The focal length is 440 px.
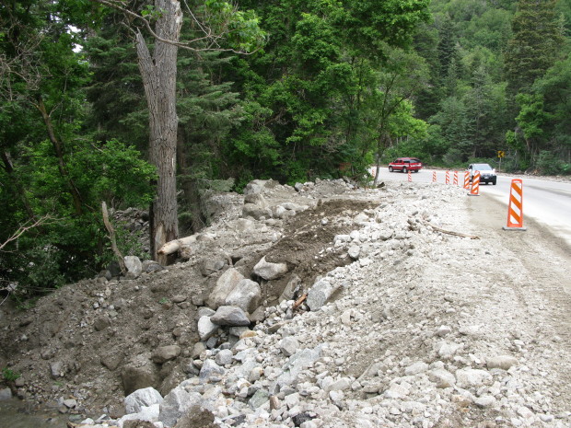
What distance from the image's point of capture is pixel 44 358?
29.8 ft

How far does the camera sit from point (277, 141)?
23.7m

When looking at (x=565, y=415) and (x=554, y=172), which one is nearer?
(x=565, y=415)

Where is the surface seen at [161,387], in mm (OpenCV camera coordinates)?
(-2189, 3060, 7738)

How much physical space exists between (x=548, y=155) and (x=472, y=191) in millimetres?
29726

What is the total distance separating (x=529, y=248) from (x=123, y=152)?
9.33 m

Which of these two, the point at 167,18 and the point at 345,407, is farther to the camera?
the point at 167,18

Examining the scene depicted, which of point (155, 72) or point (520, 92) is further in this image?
point (520, 92)

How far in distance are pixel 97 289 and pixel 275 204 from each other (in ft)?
23.2

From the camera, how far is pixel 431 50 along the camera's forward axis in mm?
61938

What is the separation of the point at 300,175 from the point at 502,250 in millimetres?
15292

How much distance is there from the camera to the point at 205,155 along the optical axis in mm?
16062

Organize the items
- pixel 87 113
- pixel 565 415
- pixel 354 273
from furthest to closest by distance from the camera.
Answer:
pixel 87 113 → pixel 354 273 → pixel 565 415

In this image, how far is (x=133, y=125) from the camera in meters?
14.2

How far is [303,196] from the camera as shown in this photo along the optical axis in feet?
63.0

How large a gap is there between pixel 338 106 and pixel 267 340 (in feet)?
61.3

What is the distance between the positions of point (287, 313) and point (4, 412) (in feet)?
18.1

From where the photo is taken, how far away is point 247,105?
1900 centimetres

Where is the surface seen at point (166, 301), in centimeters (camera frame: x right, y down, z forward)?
(-259, 190, 949)

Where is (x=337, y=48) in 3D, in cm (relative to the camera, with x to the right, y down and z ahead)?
(253, -807, 2131)

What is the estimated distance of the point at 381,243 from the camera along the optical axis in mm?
8680

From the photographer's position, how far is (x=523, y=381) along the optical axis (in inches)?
175

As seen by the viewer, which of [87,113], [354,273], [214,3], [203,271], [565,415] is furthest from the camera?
[87,113]
